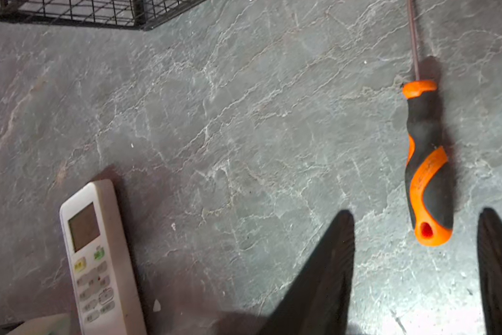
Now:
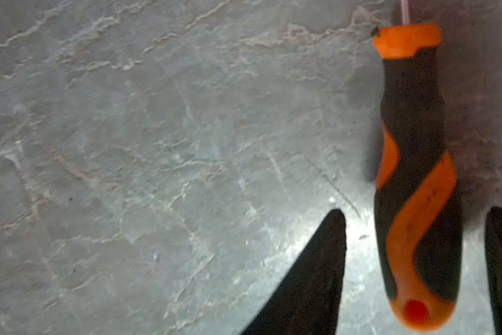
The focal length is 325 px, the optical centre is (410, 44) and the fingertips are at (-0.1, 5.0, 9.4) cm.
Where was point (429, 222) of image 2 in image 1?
[430, 177]
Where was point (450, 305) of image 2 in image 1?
[447, 230]
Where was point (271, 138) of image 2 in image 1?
[354, 150]
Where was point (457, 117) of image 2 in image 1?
[451, 131]
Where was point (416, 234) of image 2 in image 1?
[423, 183]
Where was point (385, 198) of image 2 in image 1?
[408, 168]
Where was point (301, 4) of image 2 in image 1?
[369, 75]
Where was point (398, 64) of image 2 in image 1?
[413, 100]
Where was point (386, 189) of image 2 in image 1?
[409, 164]
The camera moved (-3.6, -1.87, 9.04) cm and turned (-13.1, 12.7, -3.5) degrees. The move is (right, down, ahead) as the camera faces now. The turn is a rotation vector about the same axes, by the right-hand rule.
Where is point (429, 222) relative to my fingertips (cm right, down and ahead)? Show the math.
Same point in image 1: (430, 177)
Lens distortion: small
With the camera's turn undone = (430, 177) rotated by (13.1, -12.7, 3.5) degrees = (353, 96)
Parallax in y = 96 - 222 = -126 px
Pixels from centre = 96 - 44 = 52 px
Depth = (focal length * move down - pixels from centre * move ahead) / parallax = (325 * (-1.87) - 52 * 9.04) / (-126) = (-607.75 - 470.08) / (-126) = -1077.83 / (-126) = 8.6 cm
Right of the camera ≈ 0.5 cm
Down from the camera ≈ 4.4 cm
Offset = (right, down, depth) - fingertips = (0.5, 4.4, 8.6) - (-0.1, 5.0, 9.4) = (0.6, -0.6, -0.8) cm
Between the fingers? yes
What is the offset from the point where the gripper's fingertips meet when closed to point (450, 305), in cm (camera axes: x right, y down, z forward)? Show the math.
Same point in image 1: (447, 230)
Lens distortion: small
With the camera's turn undone = (447, 230) rotated by (13.1, -12.7, 3.5) degrees = (366, 141)
Parallax in y = 141 - 305 = -164 px
Pixels from centre = 141 - 44 = 97 px
Depth = (focal length * move down - pixels from centre * move ahead) / parallax = (325 * (-1.87) - 97 * 9.04) / (-164) = (-607.75 - 876.88) / (-164) = -1484.63 / (-164) = 9.1 cm
Right of the camera ≈ 1.1 cm
Down from the camera ≈ 6.9 cm
Offset = (right, down, depth) - fingertips = (1.1, 6.9, 9.1) - (-0.1, 5.0, 9.4) = (1.2, 1.9, -0.3) cm
Between the fingers? maybe
